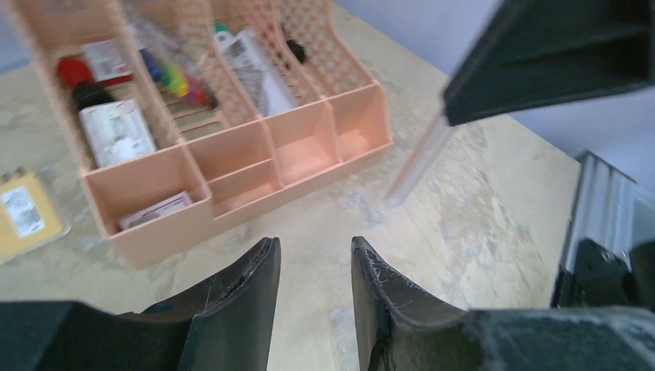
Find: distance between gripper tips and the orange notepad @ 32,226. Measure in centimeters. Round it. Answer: 32 cm
